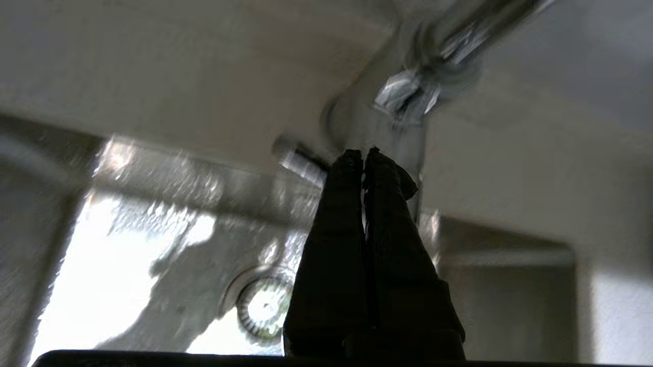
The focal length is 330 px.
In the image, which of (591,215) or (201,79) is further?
(591,215)

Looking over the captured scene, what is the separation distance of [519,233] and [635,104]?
5.48 inches

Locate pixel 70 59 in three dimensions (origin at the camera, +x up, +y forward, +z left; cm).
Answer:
(7.8, 20.6, 15.9)

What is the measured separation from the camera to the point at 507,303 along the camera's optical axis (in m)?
0.360

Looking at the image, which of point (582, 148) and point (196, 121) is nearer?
point (196, 121)

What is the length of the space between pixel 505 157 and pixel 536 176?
0.037m

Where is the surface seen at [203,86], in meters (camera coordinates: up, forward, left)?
(0.067, 0.230, 0.085)

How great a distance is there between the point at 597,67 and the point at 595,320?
0.227m

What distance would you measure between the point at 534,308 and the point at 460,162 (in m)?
0.182

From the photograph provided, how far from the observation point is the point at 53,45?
0.667ft

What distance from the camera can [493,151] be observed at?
0.297 meters

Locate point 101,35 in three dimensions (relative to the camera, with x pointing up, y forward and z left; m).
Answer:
(0.095, 0.211, 0.144)

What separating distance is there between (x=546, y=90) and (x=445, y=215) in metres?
0.131

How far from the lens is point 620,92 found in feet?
0.857

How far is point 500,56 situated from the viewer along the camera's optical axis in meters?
0.251

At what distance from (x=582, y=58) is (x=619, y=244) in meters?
0.203

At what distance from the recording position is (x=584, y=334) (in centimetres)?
29.7

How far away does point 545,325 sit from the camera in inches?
12.76

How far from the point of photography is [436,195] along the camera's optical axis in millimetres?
279

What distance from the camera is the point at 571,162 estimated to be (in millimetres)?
316

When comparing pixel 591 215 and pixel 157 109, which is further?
pixel 591 215
